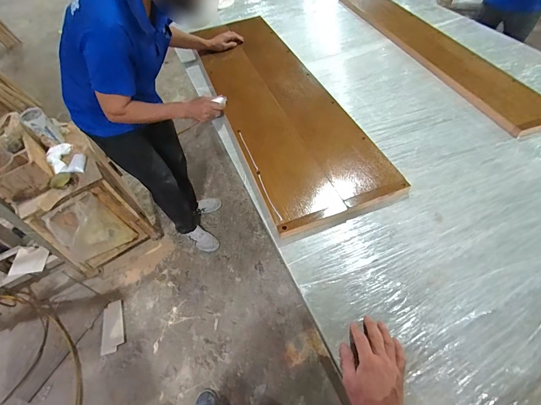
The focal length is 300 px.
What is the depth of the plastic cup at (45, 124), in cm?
135.1
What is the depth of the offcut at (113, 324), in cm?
145.7
